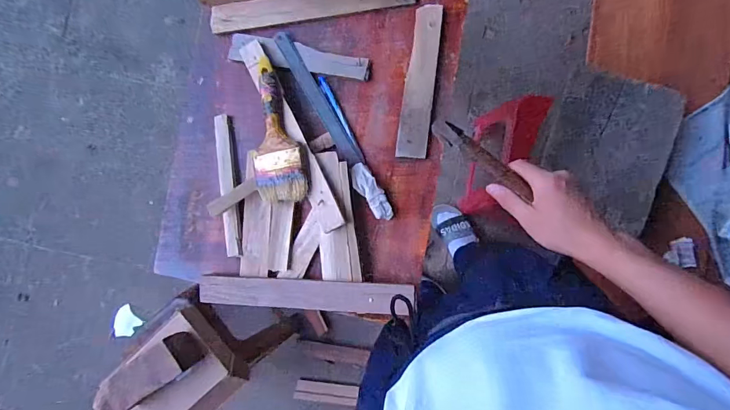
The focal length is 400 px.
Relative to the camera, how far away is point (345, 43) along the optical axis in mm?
589

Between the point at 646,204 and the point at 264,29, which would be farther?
the point at 646,204

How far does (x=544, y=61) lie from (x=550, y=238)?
1255 millimetres

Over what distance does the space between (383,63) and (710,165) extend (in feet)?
2.862

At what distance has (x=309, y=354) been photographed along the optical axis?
1.540 metres

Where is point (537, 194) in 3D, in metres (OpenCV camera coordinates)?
(0.200, -0.012, 0.465)

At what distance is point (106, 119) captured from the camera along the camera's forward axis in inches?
65.79

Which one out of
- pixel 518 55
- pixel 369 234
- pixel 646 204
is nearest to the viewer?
pixel 369 234

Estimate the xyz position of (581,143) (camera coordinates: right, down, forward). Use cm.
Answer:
(46.8, -13.2, 86.7)

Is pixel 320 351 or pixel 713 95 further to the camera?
pixel 320 351

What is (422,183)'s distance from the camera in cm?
57.0

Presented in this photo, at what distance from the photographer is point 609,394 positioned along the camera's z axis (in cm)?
24.8

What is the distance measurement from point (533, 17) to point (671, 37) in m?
0.533

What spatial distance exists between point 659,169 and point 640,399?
0.765 meters

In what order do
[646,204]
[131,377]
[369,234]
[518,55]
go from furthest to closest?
[518,55], [131,377], [646,204], [369,234]

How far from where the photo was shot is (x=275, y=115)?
558 mm

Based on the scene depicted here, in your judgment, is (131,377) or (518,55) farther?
(518,55)

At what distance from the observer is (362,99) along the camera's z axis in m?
0.579

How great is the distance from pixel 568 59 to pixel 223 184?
1409 mm

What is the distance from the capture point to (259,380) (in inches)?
57.99

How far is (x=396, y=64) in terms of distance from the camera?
57.8cm

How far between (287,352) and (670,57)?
149.9 centimetres

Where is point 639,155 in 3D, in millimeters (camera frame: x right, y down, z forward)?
(572, -103, 838)
